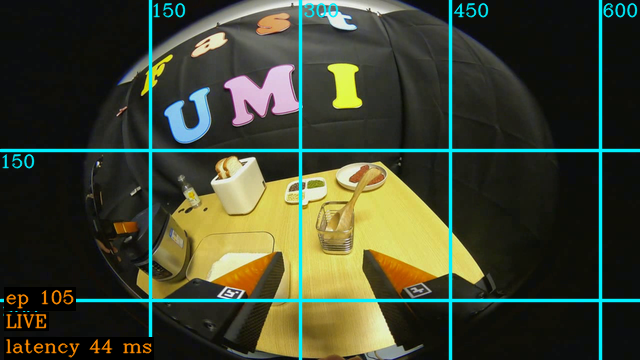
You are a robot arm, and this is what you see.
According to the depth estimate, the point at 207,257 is 12.0 inches from the camera.
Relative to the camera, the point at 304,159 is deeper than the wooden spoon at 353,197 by 18.7 inches.
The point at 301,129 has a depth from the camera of 28.3 inches.
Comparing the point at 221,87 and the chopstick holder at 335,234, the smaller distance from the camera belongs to the chopstick holder at 335,234.
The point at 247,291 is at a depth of 2.8 inches.
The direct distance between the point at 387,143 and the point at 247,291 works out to 37.3 inches.
